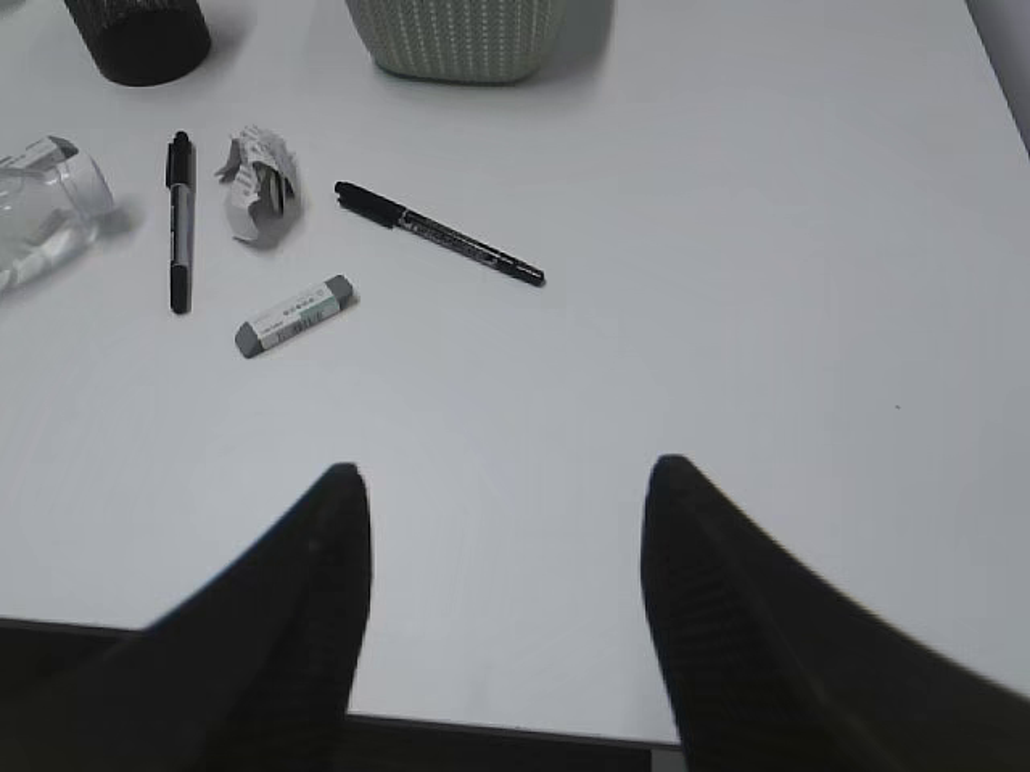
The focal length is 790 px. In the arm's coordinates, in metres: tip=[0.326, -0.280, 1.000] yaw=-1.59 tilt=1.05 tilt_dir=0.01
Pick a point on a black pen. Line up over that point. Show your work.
Black pen: at (362, 201)
Going straight down, the gripper lands at: (530, 761)
Offset right in the picture ≈ -0.089 m
Offset up in the picture ≈ 0.289 m
Picture right, in the arm's axes = (cos(yaw), sin(yaw)) = (cos(-1.59), sin(-1.59)) = (-0.019, -1.000)
Picture up, in the arm's axes = (-sin(yaw), cos(yaw)) = (1.000, -0.019)
Move = offset right × picture right + offset up × picture up = -0.089 × (-0.019, -1.000) + 0.289 × (1.000, -0.019) = (0.291, 0.084) m
New position = tip + move = (0.326, -0.280) + (0.291, 0.084) = (0.617, -0.196) m
Length of the move = √(0.291² + 0.084²) = 0.303 m
Lined up before the move (within 0.02 m)? 0.303 ≥ 0.02, so no
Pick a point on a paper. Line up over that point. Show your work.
Paper: at (259, 168)
Going straight down, the gripper lands at: (530, 761)
Offset right in the picture ≈ -0.137 m
Offset up in the picture ≈ 0.284 m
Picture right, in the arm's axes = (cos(yaw), sin(yaw)) = (cos(-1.59), sin(-1.59)) = (-0.019, -1.000)
Picture up, in the arm's axes = (-sin(yaw), cos(yaw)) = (1.000, -0.019)
Move = offset right × picture right + offset up × picture up = -0.137 × (-0.019, -1.000) + 0.284 × (1.000, -0.019) = (0.287, 0.132) m
New position = tip + move = (0.326, -0.280) + (0.287, 0.132) = (0.613, -0.148) m
Length of the move = √(0.287² + 0.132²) = 0.316 m
Lined up before the move (within 0.02 m)? 0.316 ≥ 0.02, so no
